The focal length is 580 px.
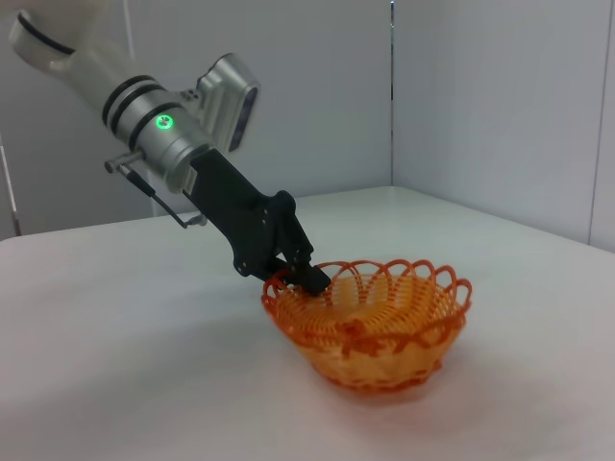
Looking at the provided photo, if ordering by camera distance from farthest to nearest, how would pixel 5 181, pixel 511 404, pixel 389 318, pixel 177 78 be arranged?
pixel 5 181
pixel 177 78
pixel 389 318
pixel 511 404

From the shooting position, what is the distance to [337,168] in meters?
0.901

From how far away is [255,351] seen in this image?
416 mm

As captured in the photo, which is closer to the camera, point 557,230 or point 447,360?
point 447,360

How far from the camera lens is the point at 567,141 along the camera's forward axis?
624 mm

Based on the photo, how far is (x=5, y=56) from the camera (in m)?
0.922

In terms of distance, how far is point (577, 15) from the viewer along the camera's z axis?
586 millimetres

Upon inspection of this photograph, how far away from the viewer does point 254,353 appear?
1.355 ft

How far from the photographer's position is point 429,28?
79.8 cm

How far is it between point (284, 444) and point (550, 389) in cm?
16.4

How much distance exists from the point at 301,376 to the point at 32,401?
6.65 inches

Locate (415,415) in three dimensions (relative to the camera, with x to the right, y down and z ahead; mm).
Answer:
(58, 105, 334)

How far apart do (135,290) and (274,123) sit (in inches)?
14.95

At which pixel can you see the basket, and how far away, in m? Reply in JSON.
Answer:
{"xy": [369, 322], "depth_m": 0.417}

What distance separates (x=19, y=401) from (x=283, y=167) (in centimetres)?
55.5

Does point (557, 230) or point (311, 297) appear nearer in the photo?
point (311, 297)

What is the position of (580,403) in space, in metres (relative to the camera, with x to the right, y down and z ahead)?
(0.153, 0.099, 0.337)

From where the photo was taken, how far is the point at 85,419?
34.7 centimetres
